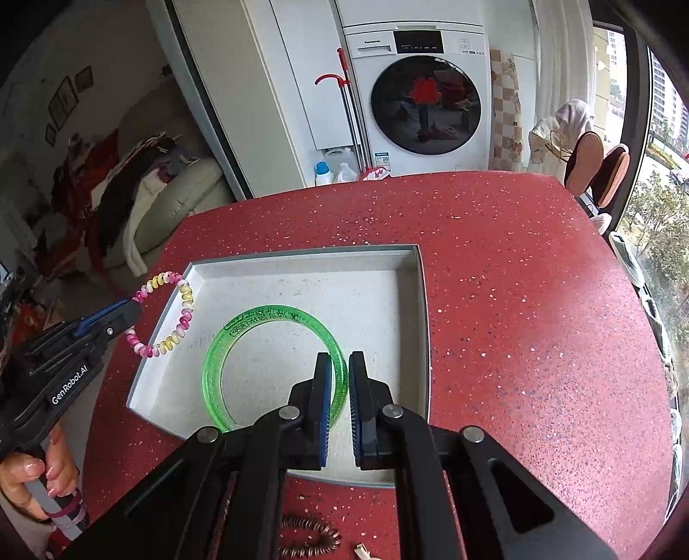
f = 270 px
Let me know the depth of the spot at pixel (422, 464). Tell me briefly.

Close to 0.052 m.

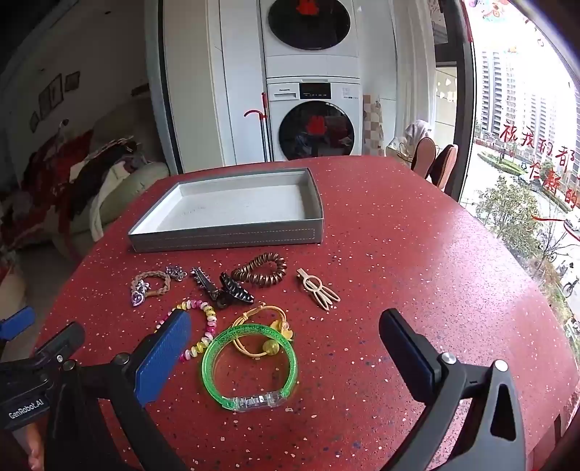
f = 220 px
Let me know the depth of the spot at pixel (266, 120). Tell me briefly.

Close to 1.118 m.

